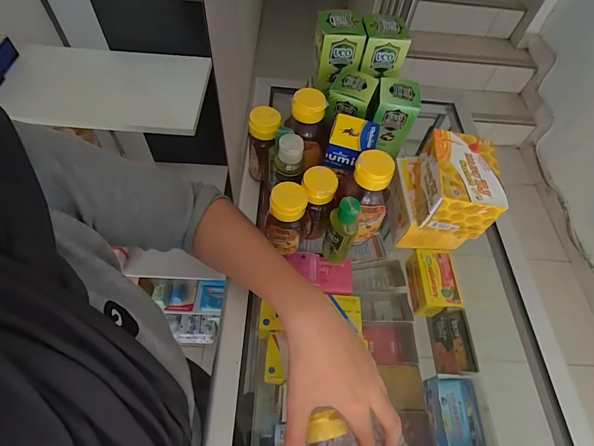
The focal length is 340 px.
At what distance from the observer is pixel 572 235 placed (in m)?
1.61

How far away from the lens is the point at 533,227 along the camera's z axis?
1766mm

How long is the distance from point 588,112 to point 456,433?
1.90 meters

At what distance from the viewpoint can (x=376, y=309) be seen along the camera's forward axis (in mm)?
836

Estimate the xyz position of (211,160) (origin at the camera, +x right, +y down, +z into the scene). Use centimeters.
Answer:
(-18.5, -13.5, 72.9)

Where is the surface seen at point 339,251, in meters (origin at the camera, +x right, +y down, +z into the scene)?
(0.050, 0.033, 0.400)

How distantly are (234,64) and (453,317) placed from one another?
1.21 metres

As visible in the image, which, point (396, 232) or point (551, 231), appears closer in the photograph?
point (396, 232)

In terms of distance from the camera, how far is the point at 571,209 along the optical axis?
1642 mm

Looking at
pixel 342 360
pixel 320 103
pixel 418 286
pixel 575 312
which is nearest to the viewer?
pixel 342 360

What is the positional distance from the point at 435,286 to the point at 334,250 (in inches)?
11.34

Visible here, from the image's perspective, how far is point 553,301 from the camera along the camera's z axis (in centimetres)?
158.5

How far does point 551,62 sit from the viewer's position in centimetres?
179.0

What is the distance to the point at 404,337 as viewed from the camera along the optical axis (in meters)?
0.84

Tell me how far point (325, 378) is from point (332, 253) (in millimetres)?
163

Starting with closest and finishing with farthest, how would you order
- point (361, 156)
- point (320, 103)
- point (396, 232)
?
point (361, 156)
point (320, 103)
point (396, 232)

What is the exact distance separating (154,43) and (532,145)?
207.3cm

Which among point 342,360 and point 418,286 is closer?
point 342,360

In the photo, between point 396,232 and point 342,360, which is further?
point 396,232

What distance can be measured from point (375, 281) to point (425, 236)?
45.7 cm

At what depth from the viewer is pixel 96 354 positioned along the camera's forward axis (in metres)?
0.22

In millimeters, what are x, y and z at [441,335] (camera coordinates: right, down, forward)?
(246, 190, 575)

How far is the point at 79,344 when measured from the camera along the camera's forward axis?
209 mm
